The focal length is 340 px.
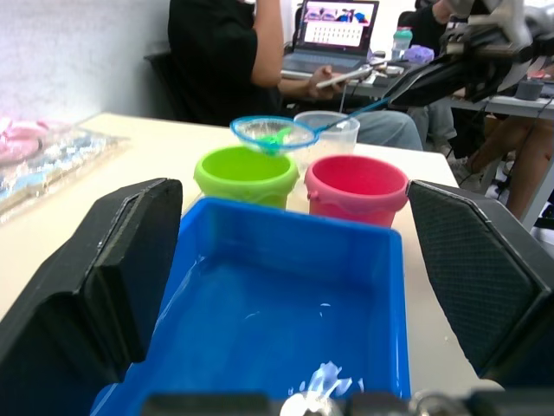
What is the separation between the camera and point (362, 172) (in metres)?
0.372

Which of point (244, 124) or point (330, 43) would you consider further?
point (330, 43)

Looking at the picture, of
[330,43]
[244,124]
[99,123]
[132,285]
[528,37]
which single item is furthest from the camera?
[330,43]

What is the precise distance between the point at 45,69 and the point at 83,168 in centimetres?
27.9

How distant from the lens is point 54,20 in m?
0.674

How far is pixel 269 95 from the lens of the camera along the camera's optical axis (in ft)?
3.359

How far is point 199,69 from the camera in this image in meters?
0.925

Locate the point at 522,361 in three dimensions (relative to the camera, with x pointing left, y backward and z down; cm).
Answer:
(-4.5, -6.1, 2.8)

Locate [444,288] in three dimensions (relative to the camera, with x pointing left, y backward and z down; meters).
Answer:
(-0.041, -0.082, 0.019)

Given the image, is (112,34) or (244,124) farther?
(112,34)

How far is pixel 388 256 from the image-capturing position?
0.916 ft

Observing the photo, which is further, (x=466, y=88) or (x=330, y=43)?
(x=330, y=43)

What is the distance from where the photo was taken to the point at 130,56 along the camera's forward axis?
33.68 inches

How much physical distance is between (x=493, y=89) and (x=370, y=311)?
0.697 ft

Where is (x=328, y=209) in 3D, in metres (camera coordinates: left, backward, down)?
(-0.054, -0.344, 0.001)

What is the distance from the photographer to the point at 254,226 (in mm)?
330

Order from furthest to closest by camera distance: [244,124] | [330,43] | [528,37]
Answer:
[330,43] > [244,124] > [528,37]

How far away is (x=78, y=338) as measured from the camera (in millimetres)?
58

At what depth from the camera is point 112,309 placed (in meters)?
0.061

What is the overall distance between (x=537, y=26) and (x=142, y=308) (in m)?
0.342

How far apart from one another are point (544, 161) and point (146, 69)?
4.366ft

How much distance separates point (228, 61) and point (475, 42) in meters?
0.727

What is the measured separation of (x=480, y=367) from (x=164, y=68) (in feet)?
3.205
